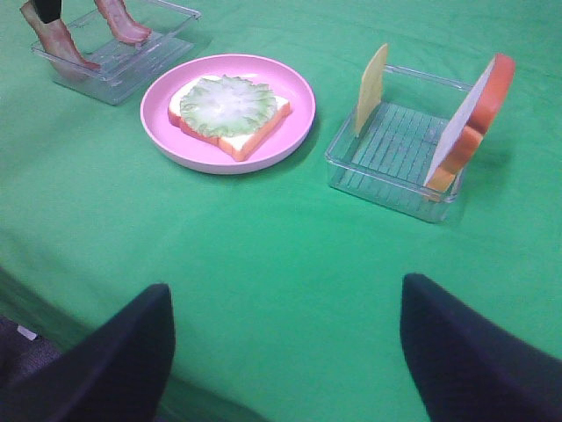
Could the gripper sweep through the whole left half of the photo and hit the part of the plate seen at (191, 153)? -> yes
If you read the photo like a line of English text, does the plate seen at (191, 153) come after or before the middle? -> before
